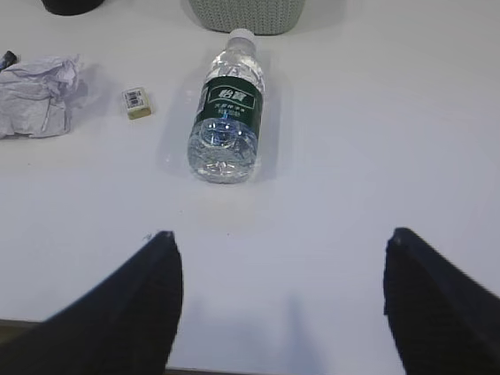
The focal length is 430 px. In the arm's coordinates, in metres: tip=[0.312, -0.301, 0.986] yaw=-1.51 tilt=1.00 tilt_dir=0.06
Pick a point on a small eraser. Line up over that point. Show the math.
Small eraser: pixel (136, 104)
Where the gripper would land: (274, 358)
Gap right in the picture: about -0.139 m
Gap up in the picture: about 0.239 m
Picture right, in the arm's axes = (cos(yaw), sin(yaw)) = (cos(-1.51), sin(-1.51)) = (0.061, -0.998)
Picture up, in the arm's axes = (-sin(yaw), cos(yaw)) = (0.998, 0.061)
Move = gap right * picture right + gap up * picture up = -0.139 * (0.061, -0.998) + 0.239 * (0.998, 0.061) = (0.230, 0.153) m
Target = tip + move = (0.312, -0.301) + (0.230, 0.153) = (0.542, -0.148) m
Length of the move = sqrt(0.230^2 + 0.153^2) = 0.276 m
Lined up to begin with (within 0.02 m)? 0.276 >= 0.02, so no
